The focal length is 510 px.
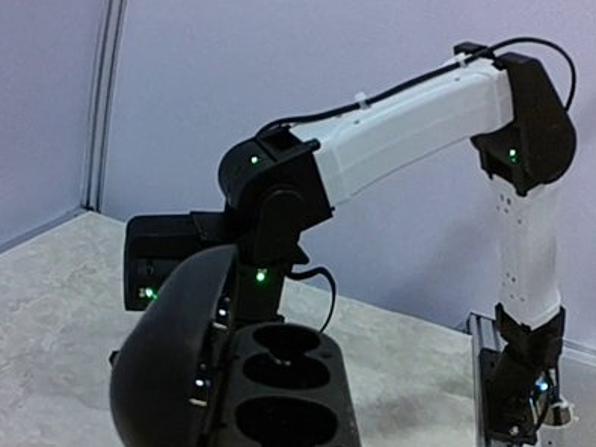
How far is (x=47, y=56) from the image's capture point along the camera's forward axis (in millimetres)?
716

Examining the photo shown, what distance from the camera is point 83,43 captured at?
79.4 centimetres

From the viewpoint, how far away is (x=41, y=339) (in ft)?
1.771

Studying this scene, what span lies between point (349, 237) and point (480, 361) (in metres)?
0.296

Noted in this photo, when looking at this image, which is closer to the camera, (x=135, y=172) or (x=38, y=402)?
(x=38, y=402)

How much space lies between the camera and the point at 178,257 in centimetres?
35.7

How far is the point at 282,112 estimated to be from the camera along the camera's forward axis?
82.0 centimetres

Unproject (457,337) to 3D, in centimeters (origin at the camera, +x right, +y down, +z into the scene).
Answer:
(24.8, 17.6, 75.9)

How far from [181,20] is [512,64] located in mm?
616

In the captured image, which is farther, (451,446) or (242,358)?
(451,446)

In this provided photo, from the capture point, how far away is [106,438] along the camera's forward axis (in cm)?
43.5

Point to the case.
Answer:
(287, 446)

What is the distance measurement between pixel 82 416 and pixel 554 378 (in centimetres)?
60.7

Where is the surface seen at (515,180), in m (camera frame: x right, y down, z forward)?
(0.198, -0.039, 0.441)

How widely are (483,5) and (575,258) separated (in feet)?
1.401

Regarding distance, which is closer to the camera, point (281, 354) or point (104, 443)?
point (281, 354)

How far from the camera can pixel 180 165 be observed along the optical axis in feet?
2.941

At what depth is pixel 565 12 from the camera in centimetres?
65.8
